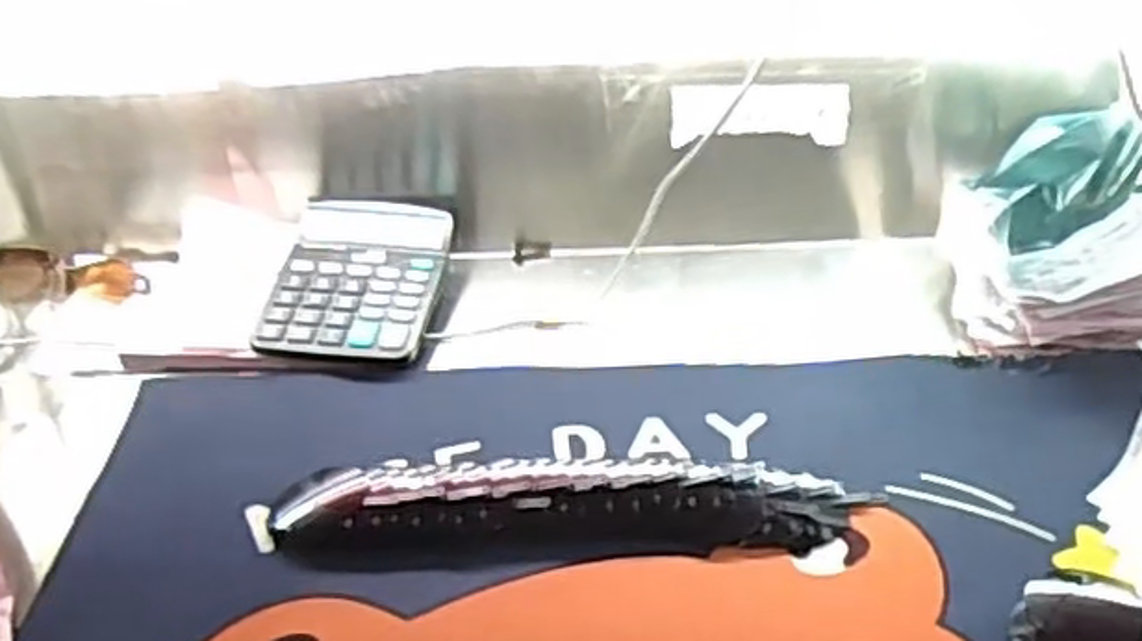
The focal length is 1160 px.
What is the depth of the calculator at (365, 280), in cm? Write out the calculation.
Edge pixels: (252, 347), (452, 215)
True span ≈ 17.9 cm
Apparent span = √((452 − 252)² + (347 − 215)²) = 240 px
Depth = focal length × true span / apparent span = 1160 × 17.9 / 240 = 86.5 cm
